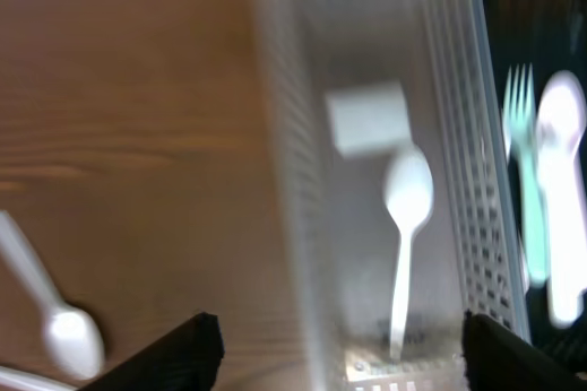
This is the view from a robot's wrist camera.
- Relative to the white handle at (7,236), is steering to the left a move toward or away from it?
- toward
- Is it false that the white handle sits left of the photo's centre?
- no
